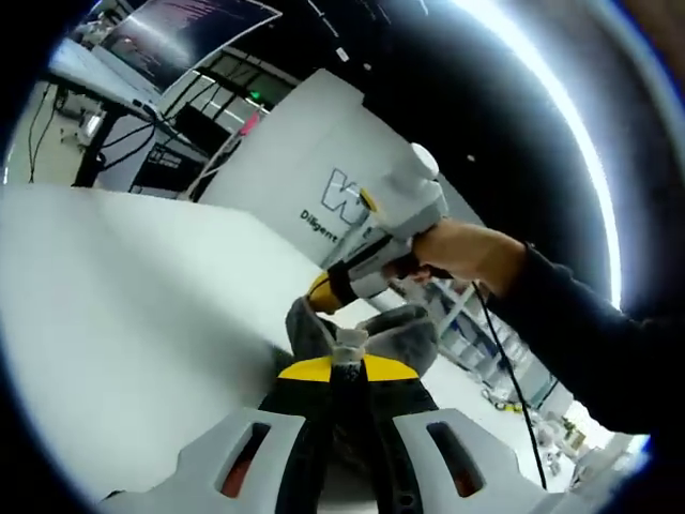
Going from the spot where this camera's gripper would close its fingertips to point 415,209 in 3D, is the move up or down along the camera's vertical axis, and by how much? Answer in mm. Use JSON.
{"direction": "up", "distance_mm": 92}

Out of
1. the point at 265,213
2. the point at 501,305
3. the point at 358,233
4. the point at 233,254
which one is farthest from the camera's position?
the point at 265,213

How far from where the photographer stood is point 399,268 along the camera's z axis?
0.218m

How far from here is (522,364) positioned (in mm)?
3237

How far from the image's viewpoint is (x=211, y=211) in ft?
1.711

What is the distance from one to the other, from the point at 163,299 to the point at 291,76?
3853mm

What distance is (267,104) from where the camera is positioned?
273.2 centimetres

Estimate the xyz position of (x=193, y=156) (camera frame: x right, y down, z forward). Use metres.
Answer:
(-1.531, -0.992, 1.742)

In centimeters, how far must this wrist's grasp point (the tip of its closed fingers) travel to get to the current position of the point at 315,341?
7.9

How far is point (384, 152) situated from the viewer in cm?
275.4

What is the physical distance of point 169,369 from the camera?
0.106 meters

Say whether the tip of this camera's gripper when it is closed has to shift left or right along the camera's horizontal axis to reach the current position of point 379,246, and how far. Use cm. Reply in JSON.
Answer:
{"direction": "right", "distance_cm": 3.6}

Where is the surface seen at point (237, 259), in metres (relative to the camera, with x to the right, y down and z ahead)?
(-0.205, 0.006, 0.394)

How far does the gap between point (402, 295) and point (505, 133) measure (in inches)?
95.20

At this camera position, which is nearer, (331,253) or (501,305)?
(501,305)

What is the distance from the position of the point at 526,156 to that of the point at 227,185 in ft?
10.900

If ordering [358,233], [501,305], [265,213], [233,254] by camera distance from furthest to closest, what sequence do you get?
[265,213] → [358,233] → [233,254] → [501,305]

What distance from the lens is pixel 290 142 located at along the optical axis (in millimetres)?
2413

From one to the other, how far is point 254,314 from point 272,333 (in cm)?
3.6

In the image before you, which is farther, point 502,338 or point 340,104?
point 502,338

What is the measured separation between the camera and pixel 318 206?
2714 mm

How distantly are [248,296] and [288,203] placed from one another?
2.488 m

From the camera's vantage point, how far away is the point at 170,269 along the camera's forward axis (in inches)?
7.95

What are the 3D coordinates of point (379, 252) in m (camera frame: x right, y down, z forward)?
(0.032, -0.004, 0.221)

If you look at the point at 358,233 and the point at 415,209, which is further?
the point at 358,233

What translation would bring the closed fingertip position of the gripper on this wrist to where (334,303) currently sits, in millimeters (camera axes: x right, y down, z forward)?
(-10, -2, 105)

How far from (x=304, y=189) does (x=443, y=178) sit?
1.918 metres
